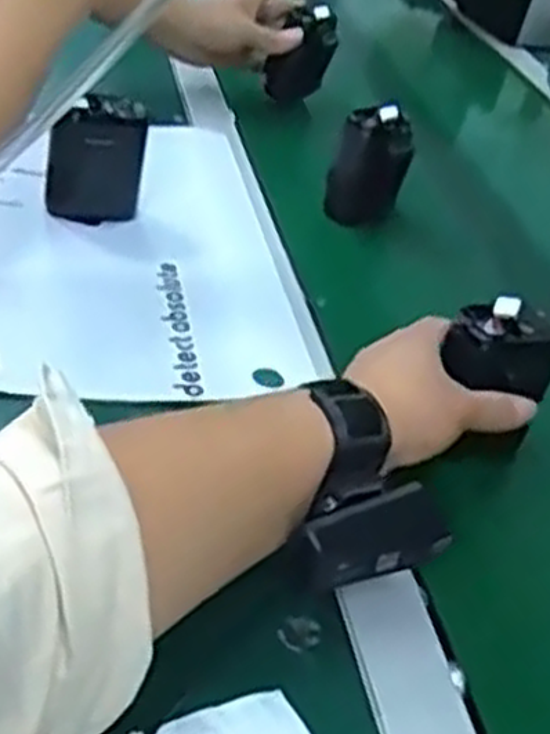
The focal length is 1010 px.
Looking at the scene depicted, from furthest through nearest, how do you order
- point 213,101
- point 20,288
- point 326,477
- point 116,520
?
point 213,101 → point 20,288 → point 326,477 → point 116,520

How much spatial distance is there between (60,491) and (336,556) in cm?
15.7

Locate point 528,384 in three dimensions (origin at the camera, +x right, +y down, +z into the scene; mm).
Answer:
(137, 10, 561)

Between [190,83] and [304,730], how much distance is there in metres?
0.743

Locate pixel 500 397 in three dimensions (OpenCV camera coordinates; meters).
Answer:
(0.117, 0.016, 0.534)

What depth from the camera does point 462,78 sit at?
4.742ft

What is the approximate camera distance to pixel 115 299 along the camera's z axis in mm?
650

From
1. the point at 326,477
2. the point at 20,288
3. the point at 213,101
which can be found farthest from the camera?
the point at 213,101

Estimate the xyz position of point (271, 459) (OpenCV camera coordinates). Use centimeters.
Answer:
(-0.2, 3.6, 39.5)

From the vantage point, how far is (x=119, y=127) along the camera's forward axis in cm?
69.7

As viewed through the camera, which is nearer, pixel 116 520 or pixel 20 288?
pixel 116 520

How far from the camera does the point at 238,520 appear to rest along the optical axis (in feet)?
1.269

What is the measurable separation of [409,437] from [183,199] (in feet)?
1.174

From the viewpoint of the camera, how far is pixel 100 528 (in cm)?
30.8

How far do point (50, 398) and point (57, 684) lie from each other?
89 millimetres

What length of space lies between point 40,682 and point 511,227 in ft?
4.003

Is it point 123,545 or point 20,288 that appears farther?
point 20,288

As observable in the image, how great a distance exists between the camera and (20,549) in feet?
0.955

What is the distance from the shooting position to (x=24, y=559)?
0.953 ft

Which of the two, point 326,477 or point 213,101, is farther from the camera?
point 213,101

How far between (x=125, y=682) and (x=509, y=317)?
1.055 feet

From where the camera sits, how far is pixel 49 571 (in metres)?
0.296

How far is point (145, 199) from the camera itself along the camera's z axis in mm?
755
